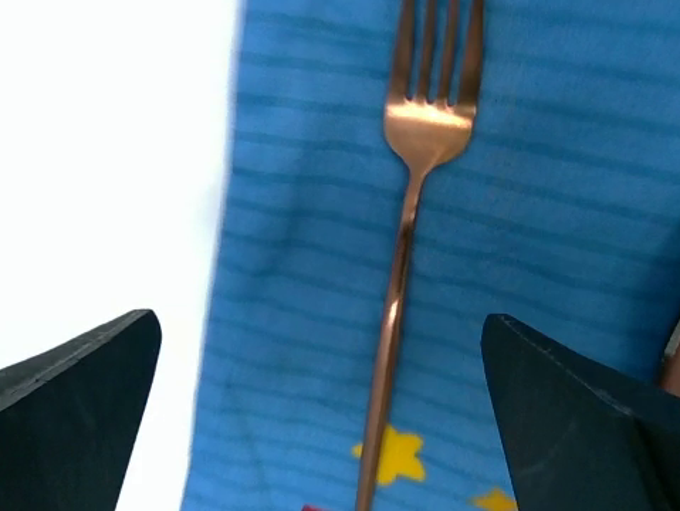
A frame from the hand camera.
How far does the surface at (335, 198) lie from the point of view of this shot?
18.0 centimeters
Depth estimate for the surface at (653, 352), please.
16.5 centimeters
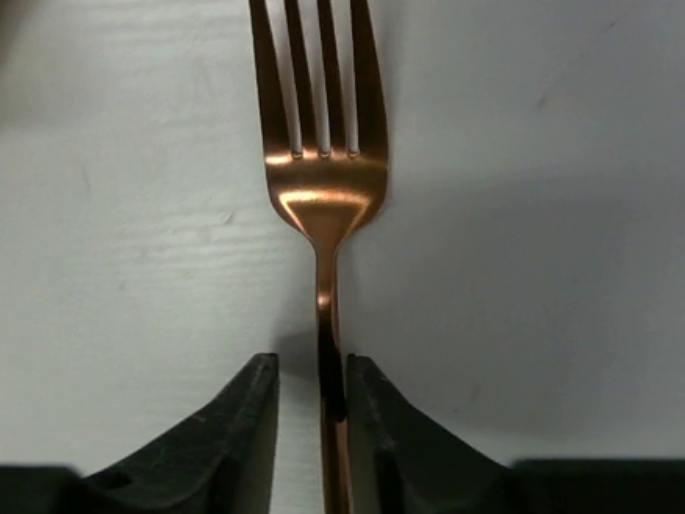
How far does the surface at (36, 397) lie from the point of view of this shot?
16.5 centimeters
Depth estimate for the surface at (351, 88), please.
12.6 centimeters
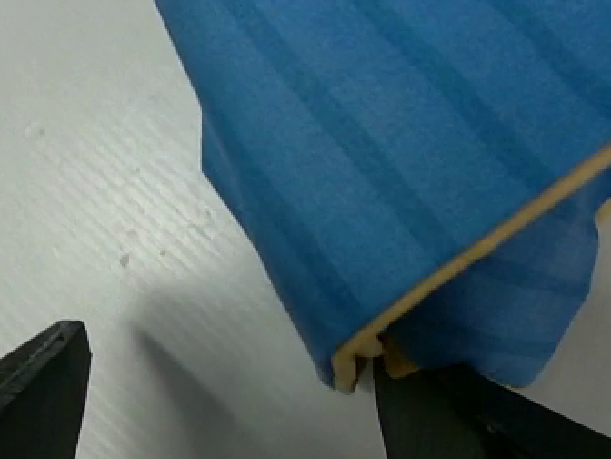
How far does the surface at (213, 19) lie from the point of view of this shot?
12.5 centimeters
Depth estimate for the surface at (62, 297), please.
16.7 centimeters
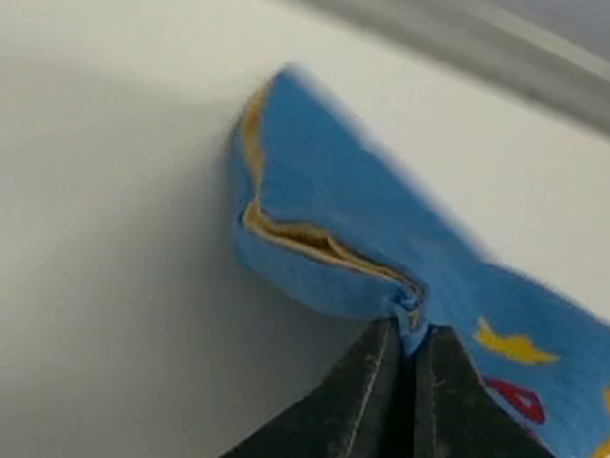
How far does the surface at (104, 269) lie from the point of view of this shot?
38.3 centimeters
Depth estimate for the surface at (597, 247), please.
53.8 centimeters
